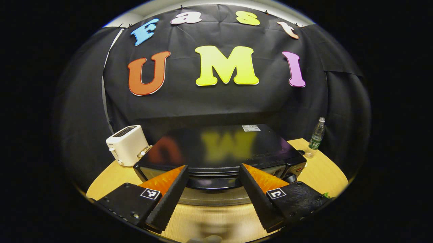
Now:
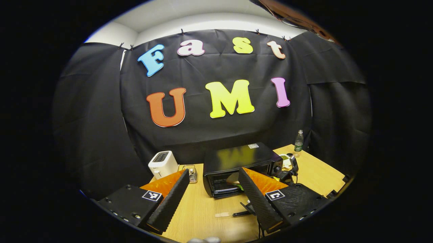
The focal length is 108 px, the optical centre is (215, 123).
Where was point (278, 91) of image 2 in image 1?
[291, 67]
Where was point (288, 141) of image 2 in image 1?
[299, 134]
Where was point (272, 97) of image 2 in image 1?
[283, 72]
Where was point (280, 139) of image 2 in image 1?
[289, 129]
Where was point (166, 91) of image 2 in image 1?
[149, 56]
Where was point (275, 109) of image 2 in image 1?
[287, 87]
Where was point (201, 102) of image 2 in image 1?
[187, 66]
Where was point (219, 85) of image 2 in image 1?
[213, 49]
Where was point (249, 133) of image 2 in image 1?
[248, 112]
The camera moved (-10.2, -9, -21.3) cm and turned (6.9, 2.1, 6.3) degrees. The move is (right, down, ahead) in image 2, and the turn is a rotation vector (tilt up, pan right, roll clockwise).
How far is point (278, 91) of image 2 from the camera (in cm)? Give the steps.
Match in image 1: (291, 67)
Lens distortion: too large to triangulate
Estimated depth ≈ 72.1 cm
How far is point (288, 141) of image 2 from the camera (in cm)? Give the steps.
Match in image 1: (299, 134)
Lens distortion: too large to triangulate
Estimated depth ≈ 82.0 cm
